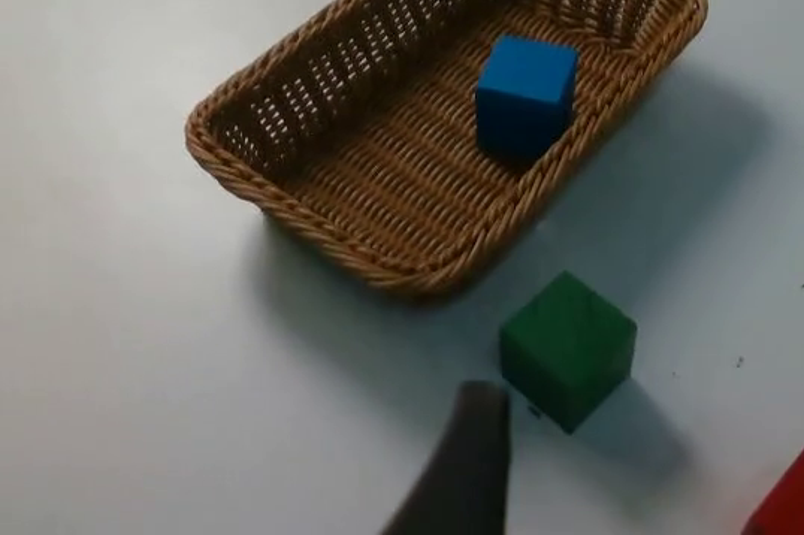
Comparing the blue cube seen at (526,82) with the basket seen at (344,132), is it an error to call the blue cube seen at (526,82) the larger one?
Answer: Yes
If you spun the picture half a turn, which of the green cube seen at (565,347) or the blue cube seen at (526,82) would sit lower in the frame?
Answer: The blue cube
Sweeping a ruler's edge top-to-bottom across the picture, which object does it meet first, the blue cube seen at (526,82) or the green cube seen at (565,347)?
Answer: The blue cube
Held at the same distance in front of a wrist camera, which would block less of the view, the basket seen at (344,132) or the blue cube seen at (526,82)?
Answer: The blue cube
